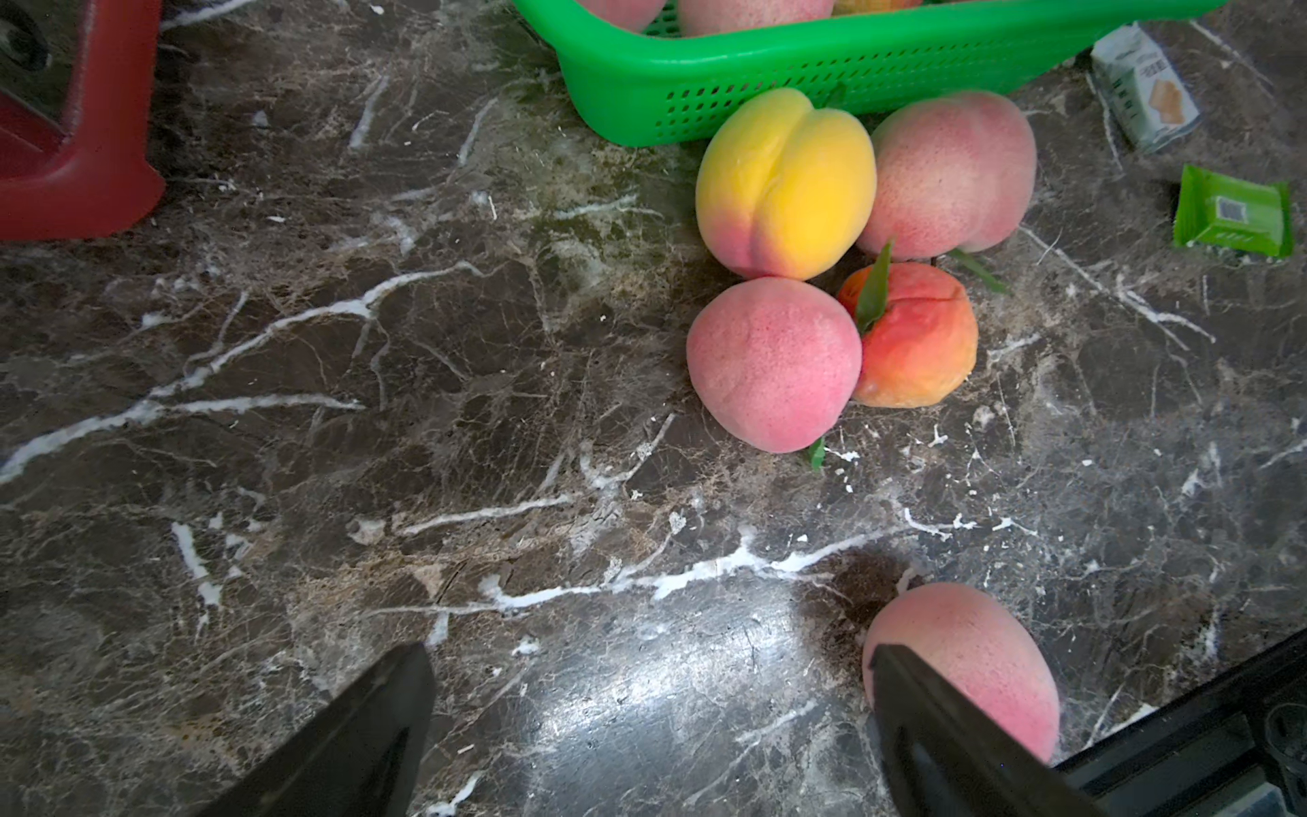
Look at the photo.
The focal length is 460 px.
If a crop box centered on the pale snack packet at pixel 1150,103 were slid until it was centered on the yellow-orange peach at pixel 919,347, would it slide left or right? left
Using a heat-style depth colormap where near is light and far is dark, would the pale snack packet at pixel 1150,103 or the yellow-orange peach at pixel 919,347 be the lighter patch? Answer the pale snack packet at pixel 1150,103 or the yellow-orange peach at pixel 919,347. the yellow-orange peach
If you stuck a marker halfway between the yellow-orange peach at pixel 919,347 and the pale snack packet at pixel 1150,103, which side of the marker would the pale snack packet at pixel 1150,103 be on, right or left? right
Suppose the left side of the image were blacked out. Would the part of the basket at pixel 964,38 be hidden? no
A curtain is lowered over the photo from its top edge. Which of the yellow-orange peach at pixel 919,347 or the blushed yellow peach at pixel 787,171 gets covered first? the blushed yellow peach
